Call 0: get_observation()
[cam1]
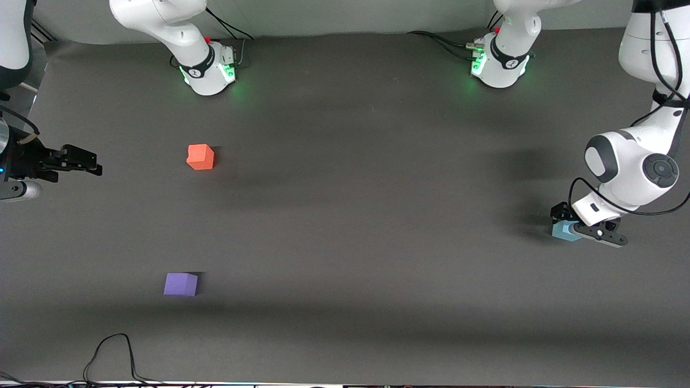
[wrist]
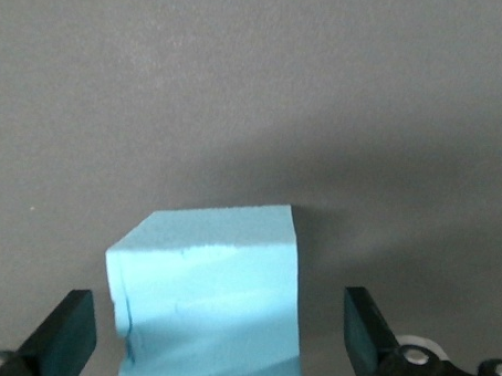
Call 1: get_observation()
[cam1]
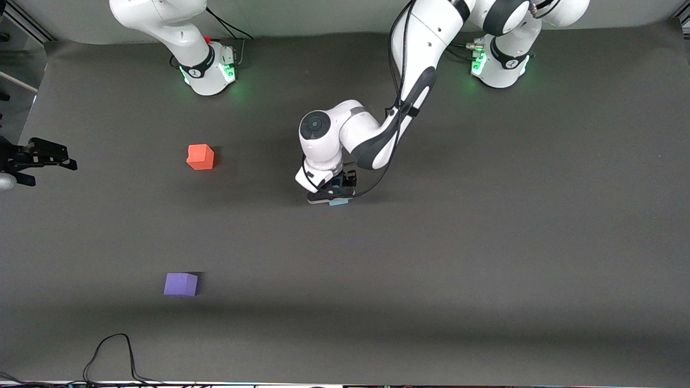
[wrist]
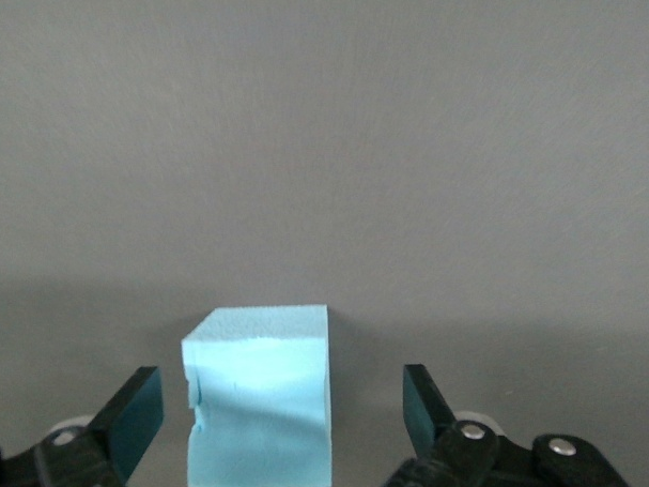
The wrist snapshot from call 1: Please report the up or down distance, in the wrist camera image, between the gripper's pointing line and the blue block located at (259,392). Up: 0.002 m
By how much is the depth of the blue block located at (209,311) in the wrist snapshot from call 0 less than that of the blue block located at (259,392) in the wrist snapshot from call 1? 0.035 m
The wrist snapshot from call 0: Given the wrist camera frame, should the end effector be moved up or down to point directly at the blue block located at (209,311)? Up
